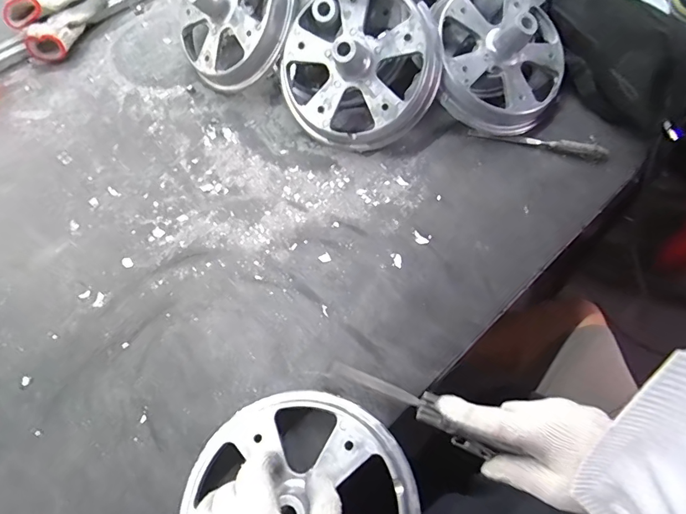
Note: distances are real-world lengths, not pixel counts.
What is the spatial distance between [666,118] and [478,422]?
0.40m

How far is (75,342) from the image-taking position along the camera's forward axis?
484 mm

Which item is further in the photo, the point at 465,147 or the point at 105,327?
the point at 465,147

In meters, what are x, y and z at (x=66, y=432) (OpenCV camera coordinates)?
(-0.273, 0.173, 0.436)

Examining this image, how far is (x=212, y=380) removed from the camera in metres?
0.46

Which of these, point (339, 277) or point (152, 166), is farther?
point (152, 166)

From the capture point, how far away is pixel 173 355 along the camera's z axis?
18.72 inches

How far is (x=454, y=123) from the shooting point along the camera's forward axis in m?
0.56

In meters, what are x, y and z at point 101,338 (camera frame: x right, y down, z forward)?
(-0.266, 0.090, 0.487)

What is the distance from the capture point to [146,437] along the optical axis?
1.436 ft

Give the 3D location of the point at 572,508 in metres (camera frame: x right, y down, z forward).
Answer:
(0.185, 0.202, 0.355)

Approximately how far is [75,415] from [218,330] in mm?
159

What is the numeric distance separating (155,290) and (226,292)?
0.08 meters

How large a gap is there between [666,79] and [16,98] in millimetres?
842

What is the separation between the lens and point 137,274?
0.52 metres

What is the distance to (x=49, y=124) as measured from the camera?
0.63 metres

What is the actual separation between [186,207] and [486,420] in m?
0.42

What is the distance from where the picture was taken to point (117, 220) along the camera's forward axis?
55.7 centimetres

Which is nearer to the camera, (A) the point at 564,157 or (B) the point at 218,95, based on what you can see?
(A) the point at 564,157

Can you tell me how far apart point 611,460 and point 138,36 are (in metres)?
0.82

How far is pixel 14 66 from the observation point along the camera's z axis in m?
0.70
